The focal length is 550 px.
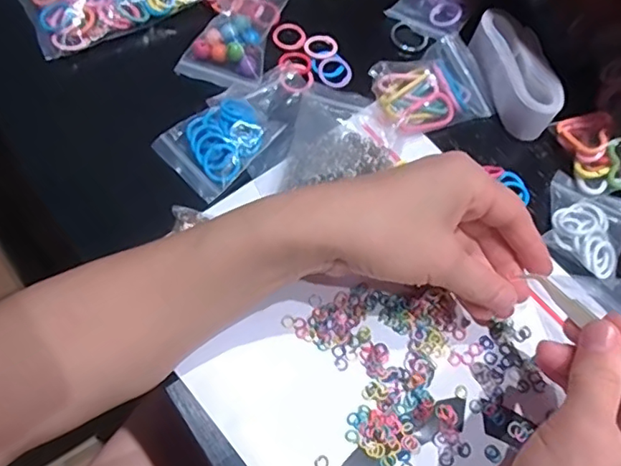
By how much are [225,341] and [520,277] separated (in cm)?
18.0

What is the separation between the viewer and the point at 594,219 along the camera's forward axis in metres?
0.384

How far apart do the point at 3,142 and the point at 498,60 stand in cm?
87.6

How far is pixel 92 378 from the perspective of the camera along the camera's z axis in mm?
274

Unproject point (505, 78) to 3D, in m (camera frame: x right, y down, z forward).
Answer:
(0.142, -0.111, 0.420)

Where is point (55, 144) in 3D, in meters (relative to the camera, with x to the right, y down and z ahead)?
(-0.471, -0.161, 1.029)

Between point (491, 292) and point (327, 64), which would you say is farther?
point (327, 64)

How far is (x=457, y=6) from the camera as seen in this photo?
1.502 feet

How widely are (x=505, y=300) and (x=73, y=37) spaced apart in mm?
343

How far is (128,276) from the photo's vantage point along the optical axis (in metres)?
0.281

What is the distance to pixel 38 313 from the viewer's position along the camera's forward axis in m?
0.281

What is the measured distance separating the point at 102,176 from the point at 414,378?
3.177 ft

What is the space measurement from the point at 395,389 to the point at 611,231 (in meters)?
0.198

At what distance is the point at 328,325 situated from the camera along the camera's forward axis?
338mm

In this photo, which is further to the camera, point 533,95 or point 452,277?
point 533,95

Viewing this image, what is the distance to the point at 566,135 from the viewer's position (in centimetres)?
41.3

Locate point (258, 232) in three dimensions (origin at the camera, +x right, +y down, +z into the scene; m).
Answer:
(-0.025, 0.000, 0.266)

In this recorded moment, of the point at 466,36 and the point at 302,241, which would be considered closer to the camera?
the point at 302,241

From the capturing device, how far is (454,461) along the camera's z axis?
0.310 metres

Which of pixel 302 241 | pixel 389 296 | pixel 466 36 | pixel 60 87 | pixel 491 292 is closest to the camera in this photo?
pixel 302 241

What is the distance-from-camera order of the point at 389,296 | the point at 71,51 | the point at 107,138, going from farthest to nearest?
the point at 107,138
the point at 71,51
the point at 389,296

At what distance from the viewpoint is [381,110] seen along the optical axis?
1.354 ft

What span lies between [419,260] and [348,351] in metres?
0.085
